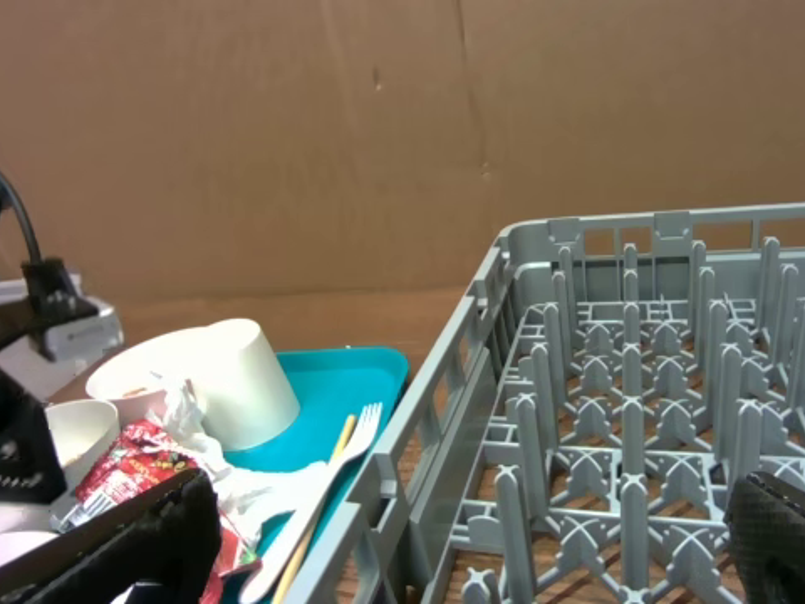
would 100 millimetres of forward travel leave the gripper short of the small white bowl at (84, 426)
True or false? True
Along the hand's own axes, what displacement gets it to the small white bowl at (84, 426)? Left by 299 millimetres, down by 189 millimetres and forward by 261 millimetres
